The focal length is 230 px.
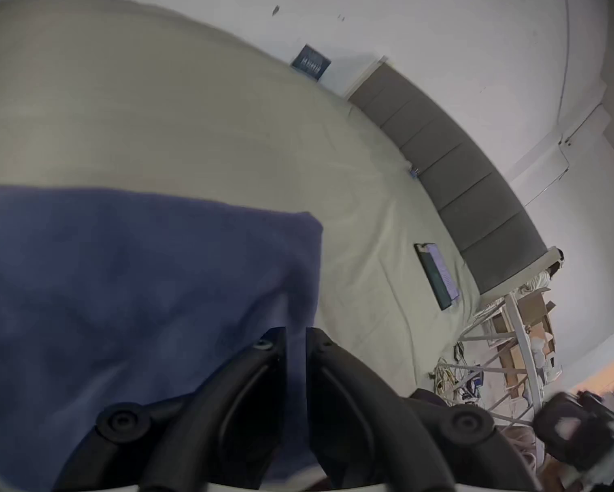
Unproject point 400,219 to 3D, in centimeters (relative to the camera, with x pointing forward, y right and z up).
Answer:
(49.6, 21.4, 5.7)

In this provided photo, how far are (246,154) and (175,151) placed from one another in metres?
0.088

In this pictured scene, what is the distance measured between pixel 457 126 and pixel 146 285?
98.4 cm

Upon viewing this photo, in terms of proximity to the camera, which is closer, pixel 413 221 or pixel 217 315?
pixel 217 315

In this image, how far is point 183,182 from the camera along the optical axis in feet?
0.555

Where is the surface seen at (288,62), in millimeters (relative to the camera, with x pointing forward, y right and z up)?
(855, -79, 866)

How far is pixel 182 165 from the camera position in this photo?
17.6 cm

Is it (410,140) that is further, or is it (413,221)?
(410,140)

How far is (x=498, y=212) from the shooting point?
58.6cm

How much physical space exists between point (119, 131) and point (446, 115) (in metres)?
0.991

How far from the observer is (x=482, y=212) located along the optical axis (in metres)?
0.628

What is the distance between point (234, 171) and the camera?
0.218 m

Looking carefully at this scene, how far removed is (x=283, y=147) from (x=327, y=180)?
0.084m

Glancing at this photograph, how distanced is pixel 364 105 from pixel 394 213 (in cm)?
79.4

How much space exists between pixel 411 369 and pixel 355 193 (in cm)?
29.2

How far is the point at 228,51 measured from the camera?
40.8 centimetres

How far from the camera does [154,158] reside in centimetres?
15.9

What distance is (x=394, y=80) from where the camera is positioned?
847mm

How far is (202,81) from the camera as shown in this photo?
264mm

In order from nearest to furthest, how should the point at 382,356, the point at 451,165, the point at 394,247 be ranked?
1. the point at 382,356
2. the point at 394,247
3. the point at 451,165

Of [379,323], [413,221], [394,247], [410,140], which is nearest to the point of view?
[379,323]

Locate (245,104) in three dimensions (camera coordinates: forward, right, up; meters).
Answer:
(0.306, -0.096, 0.221)

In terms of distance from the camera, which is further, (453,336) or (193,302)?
(453,336)
